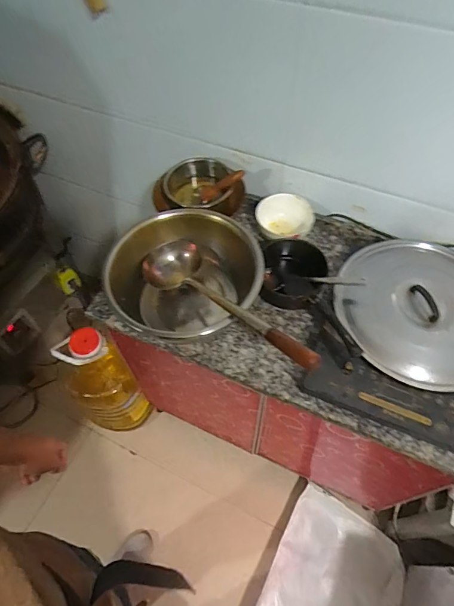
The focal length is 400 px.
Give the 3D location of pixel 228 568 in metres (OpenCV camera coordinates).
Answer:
(0.004, 0.800, 1.196)

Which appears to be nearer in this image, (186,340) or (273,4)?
(273,4)

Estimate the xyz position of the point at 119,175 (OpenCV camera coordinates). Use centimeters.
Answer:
(-29.7, -35.3, 109.8)

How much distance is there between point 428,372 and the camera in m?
0.687

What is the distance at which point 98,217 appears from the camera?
51.86 inches

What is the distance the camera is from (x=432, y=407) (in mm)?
659

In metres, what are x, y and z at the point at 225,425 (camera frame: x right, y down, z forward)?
(-0.004, 0.343, 1.117)

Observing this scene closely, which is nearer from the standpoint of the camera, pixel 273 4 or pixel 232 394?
pixel 273 4

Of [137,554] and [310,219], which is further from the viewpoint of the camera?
[137,554]

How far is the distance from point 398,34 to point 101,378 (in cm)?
124.8

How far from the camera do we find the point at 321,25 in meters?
0.537

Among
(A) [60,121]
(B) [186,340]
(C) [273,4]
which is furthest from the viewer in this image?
(A) [60,121]

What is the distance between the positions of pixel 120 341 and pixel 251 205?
0.436m

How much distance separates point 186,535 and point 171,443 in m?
0.280

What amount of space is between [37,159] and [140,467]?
1003 millimetres

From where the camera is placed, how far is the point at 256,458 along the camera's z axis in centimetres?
131.2

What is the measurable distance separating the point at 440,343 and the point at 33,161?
3.482 ft

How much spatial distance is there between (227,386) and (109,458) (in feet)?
2.428

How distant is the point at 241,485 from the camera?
4.277ft

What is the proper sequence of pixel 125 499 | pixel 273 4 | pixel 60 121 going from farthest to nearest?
pixel 125 499, pixel 60 121, pixel 273 4

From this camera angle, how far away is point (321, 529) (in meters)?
1.227

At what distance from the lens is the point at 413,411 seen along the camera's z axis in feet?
2.140

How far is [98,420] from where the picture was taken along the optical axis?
1254 millimetres
